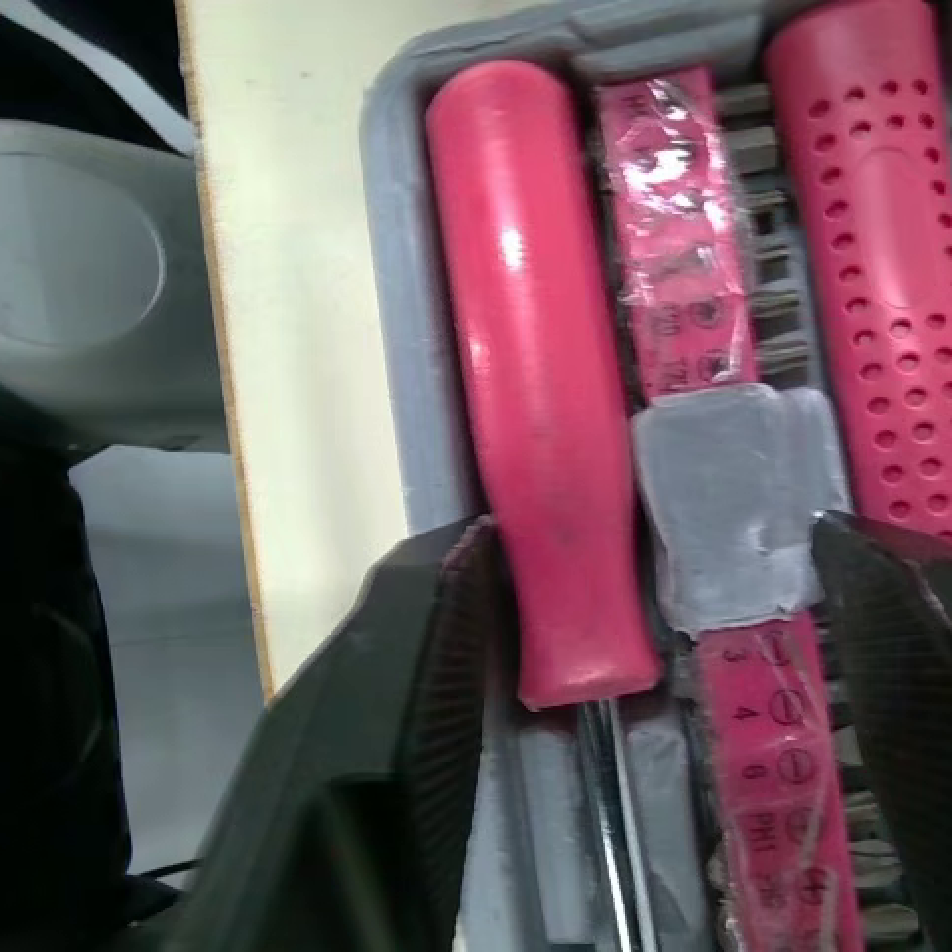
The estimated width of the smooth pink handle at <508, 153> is 2 cm.
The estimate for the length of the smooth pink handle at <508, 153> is 9 cm.
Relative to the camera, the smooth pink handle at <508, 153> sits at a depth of 11 cm.
